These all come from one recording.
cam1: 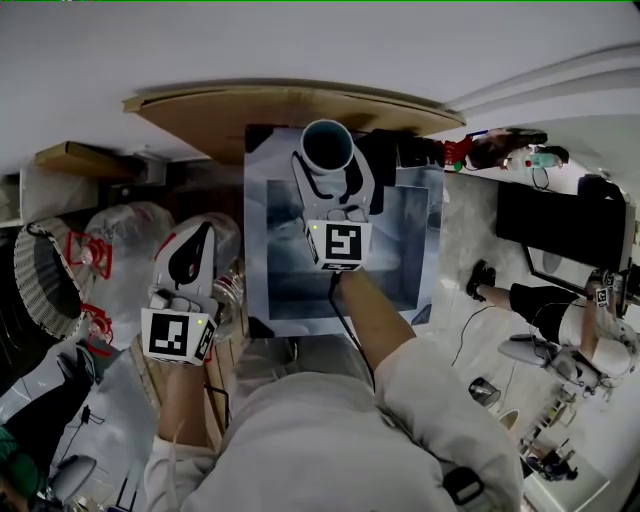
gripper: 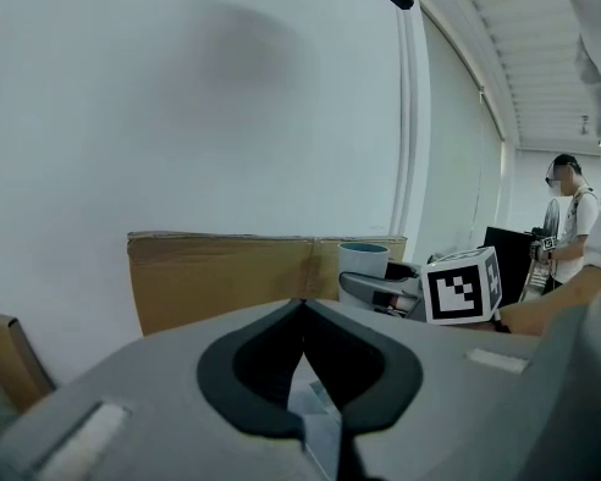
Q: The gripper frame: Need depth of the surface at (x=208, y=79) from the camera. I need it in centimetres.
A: 20.5 cm
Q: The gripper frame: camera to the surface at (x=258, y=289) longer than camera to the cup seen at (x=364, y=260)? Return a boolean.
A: True
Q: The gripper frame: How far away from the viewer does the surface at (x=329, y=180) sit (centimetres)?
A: 36.3 cm
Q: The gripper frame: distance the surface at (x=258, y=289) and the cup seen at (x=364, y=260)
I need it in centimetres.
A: 17.8 cm
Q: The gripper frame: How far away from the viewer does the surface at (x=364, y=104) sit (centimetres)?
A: 35.2 cm
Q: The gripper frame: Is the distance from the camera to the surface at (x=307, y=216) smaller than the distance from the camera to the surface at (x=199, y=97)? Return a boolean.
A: False
